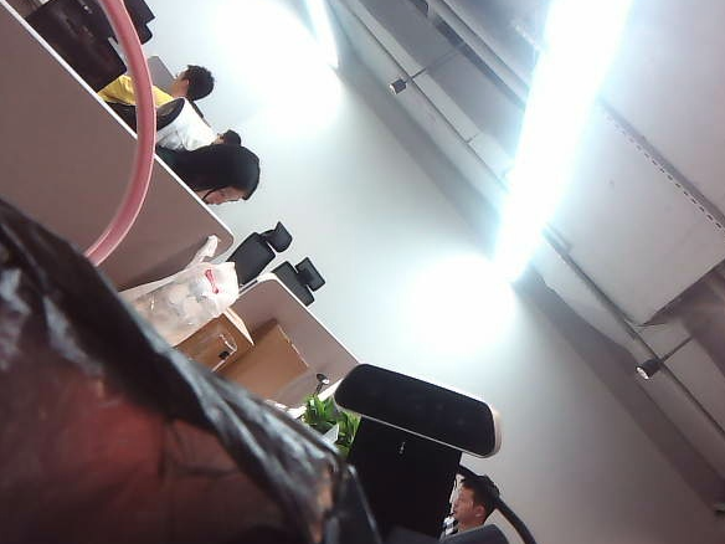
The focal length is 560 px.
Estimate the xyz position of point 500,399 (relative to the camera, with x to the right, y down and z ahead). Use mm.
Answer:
(1121, 1030, 4535)

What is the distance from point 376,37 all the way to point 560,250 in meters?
2.434

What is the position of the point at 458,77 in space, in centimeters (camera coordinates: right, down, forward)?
(77.1, -155.8, 447.7)

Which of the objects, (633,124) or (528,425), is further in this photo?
(528,425)

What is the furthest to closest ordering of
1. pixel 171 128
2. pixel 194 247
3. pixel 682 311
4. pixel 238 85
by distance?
pixel 238 85 > pixel 682 311 > pixel 171 128 > pixel 194 247

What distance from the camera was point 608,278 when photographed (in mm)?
3831

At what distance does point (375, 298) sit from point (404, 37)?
2.181m

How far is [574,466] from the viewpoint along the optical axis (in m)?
4.366

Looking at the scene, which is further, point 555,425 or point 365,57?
point 365,57

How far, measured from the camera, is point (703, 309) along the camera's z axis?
11.135 feet

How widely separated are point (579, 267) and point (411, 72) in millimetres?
2133

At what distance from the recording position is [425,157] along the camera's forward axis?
5221 millimetres

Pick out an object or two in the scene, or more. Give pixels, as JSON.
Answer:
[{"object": "ring lid", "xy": [144, 128]}, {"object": "bag", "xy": [114, 437]}]

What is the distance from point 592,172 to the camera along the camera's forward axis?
3273 millimetres

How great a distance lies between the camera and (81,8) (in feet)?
10.312

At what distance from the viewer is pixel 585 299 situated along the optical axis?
4.401 meters

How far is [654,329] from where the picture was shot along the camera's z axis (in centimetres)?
392.0

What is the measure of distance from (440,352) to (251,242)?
188.8cm
